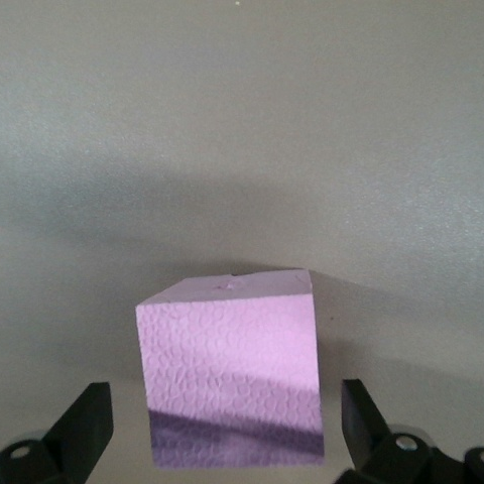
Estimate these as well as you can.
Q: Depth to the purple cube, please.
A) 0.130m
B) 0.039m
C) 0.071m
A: A) 0.130m
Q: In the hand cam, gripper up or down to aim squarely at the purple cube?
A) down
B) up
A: B) up
